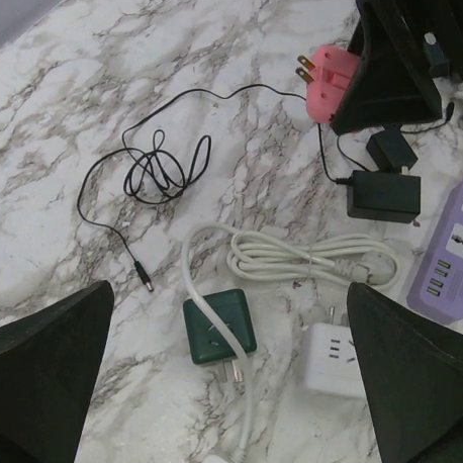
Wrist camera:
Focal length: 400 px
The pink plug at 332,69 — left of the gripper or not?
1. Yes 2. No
2
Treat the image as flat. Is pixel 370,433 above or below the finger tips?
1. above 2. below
2
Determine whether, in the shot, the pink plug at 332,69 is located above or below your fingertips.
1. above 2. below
1
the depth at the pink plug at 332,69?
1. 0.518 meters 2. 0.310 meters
2
